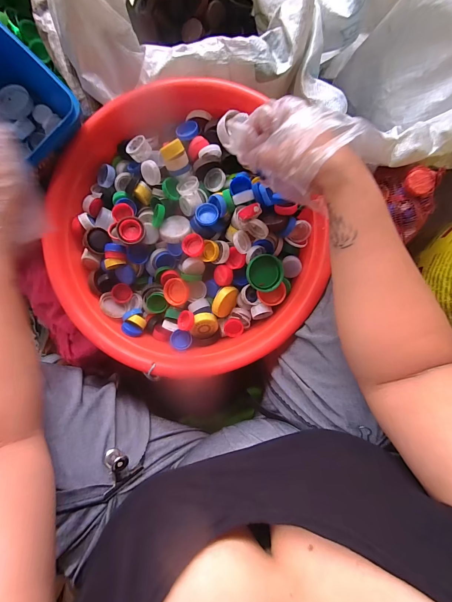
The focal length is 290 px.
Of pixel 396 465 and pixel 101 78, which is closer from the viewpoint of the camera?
pixel 396 465

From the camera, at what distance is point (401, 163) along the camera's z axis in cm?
44.6

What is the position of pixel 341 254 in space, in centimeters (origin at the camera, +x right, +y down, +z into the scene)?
(11.0, -4.5, 27.3)

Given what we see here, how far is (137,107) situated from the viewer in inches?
15.29

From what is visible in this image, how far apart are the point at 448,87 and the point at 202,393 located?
0.776 meters

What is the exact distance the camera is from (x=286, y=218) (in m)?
0.380

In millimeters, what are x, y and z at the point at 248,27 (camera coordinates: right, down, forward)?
(39, -474, 495)

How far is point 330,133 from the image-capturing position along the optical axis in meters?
0.239

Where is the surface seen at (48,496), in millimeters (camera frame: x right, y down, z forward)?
(-145, 160, 234)

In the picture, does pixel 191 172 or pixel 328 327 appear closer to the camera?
pixel 328 327

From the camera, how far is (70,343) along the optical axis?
499mm

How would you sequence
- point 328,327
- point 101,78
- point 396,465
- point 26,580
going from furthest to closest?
point 101,78 → point 328,327 → point 396,465 → point 26,580

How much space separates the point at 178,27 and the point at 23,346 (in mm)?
548

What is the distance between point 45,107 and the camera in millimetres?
440

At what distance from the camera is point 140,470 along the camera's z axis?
0.337 metres

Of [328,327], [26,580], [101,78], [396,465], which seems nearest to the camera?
[26,580]

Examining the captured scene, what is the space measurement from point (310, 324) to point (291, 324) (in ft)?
0.080

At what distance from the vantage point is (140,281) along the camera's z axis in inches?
17.55

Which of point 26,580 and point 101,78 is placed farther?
point 101,78

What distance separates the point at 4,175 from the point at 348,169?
0.316 m

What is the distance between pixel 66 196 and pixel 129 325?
0.203 m

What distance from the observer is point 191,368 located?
0.386 metres

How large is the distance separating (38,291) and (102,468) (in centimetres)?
28.7
